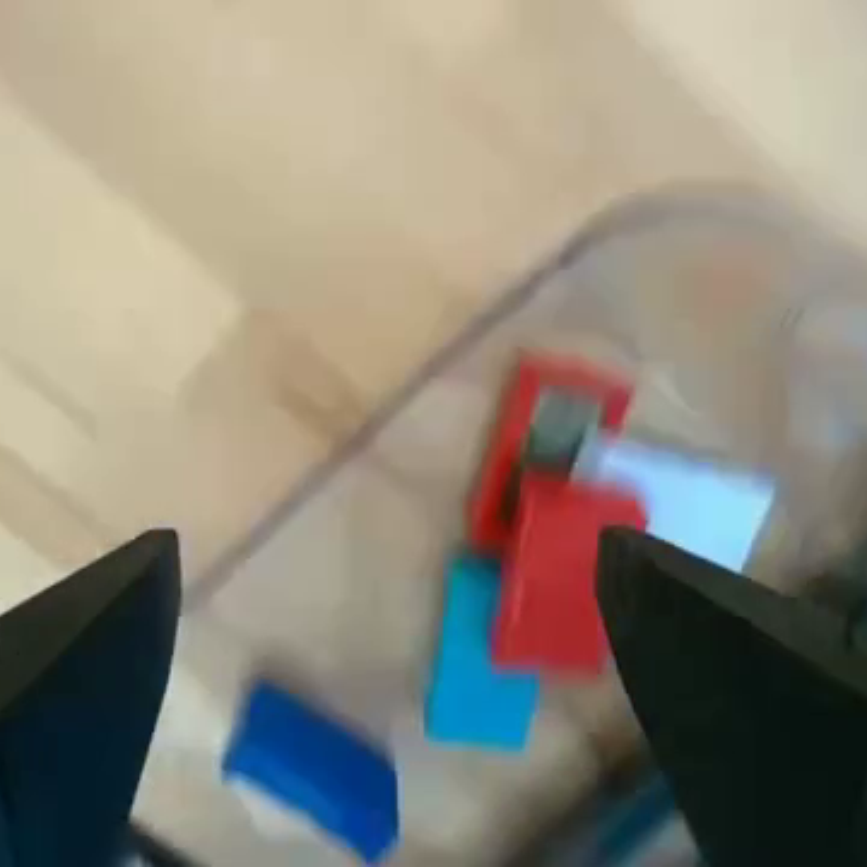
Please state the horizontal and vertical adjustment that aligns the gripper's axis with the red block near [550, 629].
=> Right: 5.8 cm; down: 8.5 cm
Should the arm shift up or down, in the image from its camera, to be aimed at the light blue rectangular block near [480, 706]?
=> Down
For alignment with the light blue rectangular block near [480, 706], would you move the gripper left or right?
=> Right
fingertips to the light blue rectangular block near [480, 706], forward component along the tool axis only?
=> 11.9 cm
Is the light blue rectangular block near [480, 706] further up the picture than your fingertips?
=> No
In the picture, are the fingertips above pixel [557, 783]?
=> Yes
